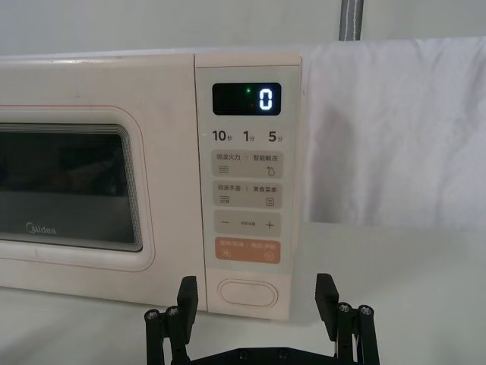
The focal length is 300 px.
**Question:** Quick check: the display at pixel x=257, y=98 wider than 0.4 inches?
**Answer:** Yes.

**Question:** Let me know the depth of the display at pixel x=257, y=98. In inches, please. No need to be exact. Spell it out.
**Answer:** Nine inches.

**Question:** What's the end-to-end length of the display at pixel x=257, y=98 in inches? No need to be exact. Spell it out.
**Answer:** Two inches.

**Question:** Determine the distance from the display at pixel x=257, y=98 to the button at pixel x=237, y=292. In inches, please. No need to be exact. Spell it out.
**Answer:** Seven inches.

